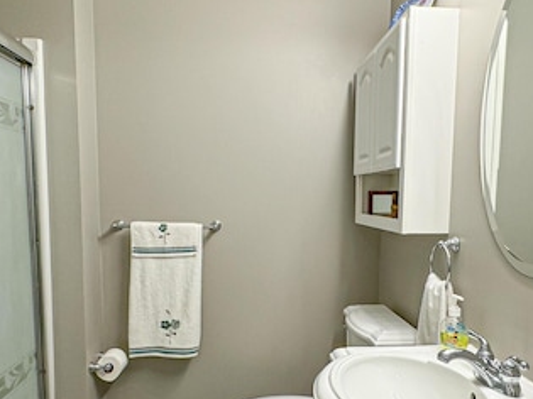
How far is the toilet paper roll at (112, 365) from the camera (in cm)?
195.5
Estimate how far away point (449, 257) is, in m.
1.419
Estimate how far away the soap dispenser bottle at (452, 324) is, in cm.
124.9
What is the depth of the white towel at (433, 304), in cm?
137.5
